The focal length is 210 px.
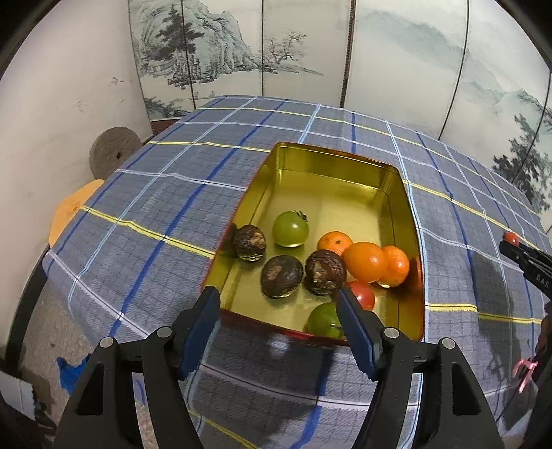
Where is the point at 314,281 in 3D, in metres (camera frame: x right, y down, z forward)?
(0.032, 0.041, 0.178)

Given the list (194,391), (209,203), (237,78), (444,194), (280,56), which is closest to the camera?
(194,391)

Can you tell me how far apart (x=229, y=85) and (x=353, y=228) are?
47.97 inches

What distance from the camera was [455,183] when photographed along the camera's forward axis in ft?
1.087

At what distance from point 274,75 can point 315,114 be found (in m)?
0.669

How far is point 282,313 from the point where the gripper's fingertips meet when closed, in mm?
63

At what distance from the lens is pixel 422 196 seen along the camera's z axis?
29.3cm

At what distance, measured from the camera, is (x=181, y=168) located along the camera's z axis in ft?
1.062

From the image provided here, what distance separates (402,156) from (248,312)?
0.423m

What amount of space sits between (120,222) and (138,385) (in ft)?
0.726

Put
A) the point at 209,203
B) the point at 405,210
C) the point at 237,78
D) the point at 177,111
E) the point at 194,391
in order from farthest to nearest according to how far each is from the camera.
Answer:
the point at 177,111 → the point at 237,78 → the point at 209,203 → the point at 405,210 → the point at 194,391

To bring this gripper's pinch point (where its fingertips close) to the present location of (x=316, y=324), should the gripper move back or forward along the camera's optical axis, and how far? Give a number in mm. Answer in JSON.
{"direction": "forward", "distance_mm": 19}

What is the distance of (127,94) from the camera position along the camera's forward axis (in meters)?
1.037

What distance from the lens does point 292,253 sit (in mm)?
221

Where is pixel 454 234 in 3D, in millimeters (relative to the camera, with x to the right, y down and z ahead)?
(275, 1, 242)

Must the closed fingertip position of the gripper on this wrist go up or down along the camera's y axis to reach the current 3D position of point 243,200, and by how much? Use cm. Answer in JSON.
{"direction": "up", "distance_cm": 6.7}

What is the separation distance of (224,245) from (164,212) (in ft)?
0.463

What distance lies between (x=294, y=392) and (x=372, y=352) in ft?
0.366

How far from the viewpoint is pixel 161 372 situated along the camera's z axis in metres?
0.051

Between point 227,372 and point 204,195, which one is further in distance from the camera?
point 204,195

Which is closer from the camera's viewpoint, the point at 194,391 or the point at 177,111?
the point at 194,391

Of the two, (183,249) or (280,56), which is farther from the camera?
(280,56)

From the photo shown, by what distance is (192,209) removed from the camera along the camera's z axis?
0.262m

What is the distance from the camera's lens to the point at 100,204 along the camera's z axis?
273 millimetres

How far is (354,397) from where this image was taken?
0.131 m

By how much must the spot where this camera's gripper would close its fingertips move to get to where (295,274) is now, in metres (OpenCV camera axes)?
(0.016, -0.001, 0.042)

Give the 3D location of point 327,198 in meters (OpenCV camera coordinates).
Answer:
(0.068, -0.047, 0.275)
